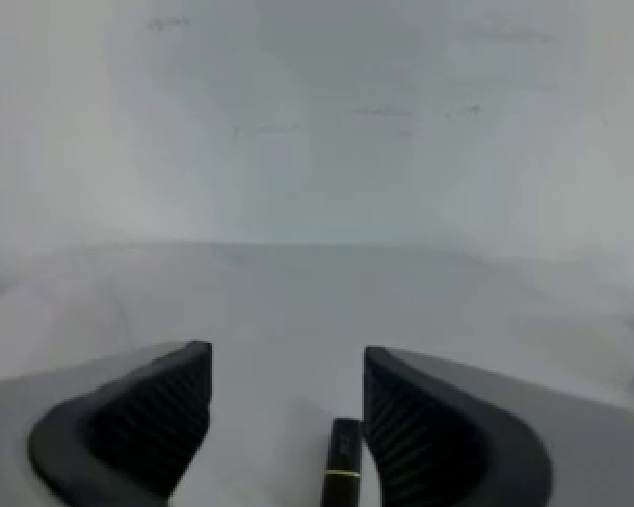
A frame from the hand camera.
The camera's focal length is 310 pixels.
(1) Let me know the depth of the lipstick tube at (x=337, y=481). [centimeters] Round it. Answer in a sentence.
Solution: The image puts the lipstick tube at (x=337, y=481) at a depth of 17 cm.
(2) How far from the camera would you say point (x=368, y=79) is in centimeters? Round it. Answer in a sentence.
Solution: Point (x=368, y=79) is at a depth of 32 cm.
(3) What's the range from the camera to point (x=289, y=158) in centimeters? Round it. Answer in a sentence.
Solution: The distance from the camera to point (x=289, y=158) comes out to 38 cm.
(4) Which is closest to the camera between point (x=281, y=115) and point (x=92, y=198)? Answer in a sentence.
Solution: The nearer to the camera, of point (x=281, y=115) and point (x=92, y=198), is point (x=281, y=115).
